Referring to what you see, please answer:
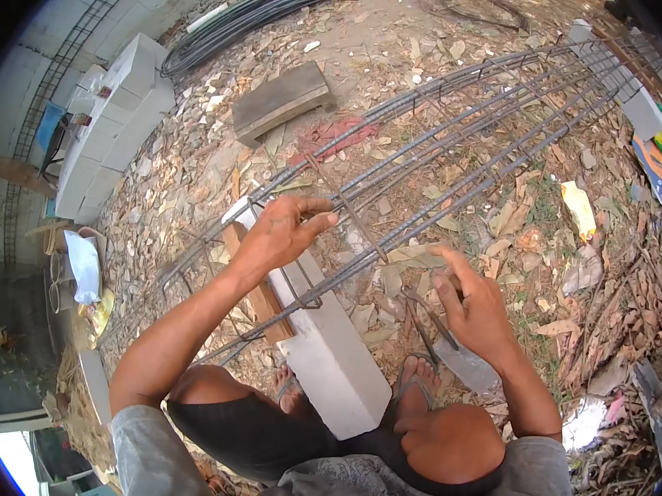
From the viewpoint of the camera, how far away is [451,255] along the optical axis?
0.910 ft

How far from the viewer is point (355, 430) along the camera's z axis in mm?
404

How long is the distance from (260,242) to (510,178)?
0.660 m

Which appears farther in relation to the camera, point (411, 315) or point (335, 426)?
point (411, 315)

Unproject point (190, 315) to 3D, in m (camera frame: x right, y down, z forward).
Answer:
(-0.160, 0.075, 0.250)

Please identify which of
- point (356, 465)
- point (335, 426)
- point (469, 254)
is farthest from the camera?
point (469, 254)

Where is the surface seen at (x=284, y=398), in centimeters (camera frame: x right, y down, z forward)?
(-13.1, 40.8, 59.8)

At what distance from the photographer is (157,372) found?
0.707 ft

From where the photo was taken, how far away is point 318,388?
1.475 ft

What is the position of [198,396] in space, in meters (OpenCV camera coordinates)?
(-0.177, 0.192, 0.259)

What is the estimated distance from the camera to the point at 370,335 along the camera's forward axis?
0.625m

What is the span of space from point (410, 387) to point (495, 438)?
383 millimetres

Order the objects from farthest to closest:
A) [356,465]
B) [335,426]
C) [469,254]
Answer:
[469,254] > [335,426] > [356,465]

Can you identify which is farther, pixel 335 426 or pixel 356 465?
pixel 335 426

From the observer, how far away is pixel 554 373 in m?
0.393

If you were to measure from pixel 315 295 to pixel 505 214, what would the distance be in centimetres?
52.9

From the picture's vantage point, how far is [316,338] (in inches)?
18.22

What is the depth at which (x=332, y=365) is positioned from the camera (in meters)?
0.447

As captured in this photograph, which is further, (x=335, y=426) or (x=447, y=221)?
(x=447, y=221)

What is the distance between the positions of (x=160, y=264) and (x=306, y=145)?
2.713 feet

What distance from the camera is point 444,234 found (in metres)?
0.611

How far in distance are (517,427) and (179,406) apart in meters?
0.496

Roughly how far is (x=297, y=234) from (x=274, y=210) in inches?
1.65
